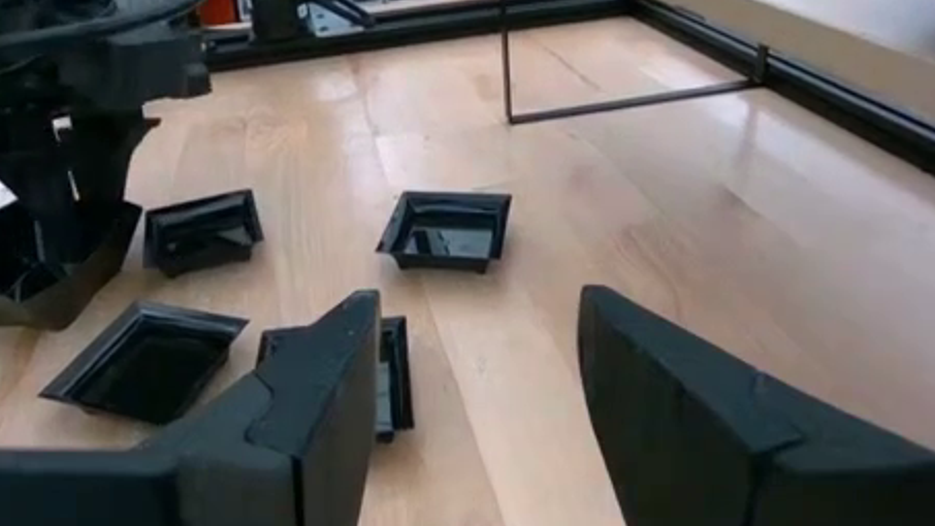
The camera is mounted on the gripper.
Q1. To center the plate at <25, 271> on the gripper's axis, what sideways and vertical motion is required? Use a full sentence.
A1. In gripper coordinates, pointing the fingers straight at the plate at <25, 271> calls for a shift of 22.7 centimeters to the left and 11.5 centimeters down.

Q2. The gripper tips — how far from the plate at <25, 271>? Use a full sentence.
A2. Right now, the plate at <25, 271> is 35.3 centimeters from the gripper tips.

